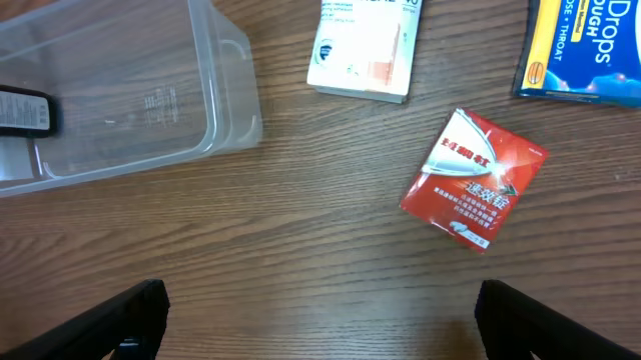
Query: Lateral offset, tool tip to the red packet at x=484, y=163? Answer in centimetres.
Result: right by 12.0cm
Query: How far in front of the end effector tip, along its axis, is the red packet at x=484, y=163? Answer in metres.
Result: 0.147m
